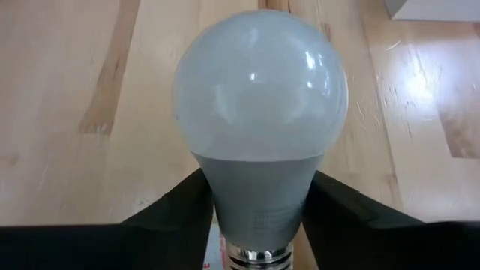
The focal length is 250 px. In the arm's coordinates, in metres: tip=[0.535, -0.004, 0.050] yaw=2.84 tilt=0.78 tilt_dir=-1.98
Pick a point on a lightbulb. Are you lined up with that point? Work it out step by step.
Lightbulb: pixel (258, 112)
Spot straight below the gripper: (261, 175)
Offset right in the picture ≈ -0.010 m
Offset up in the picture ≈ 0.004 m
Picture right, in the arm's axes = (cos(yaw), sin(yaw)) = (cos(2.84), sin(2.84)) = (-0.955, 0.297)
Picture up, in the arm's axes = (-sin(yaw), cos(yaw)) = (-0.297, -0.955)
Move = offset right × picture right + offset up × picture up = -0.010 × (-0.955, 0.297) + 0.004 × (-0.297, -0.955) = (0.008, -0.007) m
Goal = tip + move = (0.535, -0.004) + (0.008, -0.007) = (0.543, -0.011) m
Length of the move = √(0.008² + (-0.007)²) = 0.011 m
Lined up (within 0.02 m)? 0.011 < 0.02, so yes
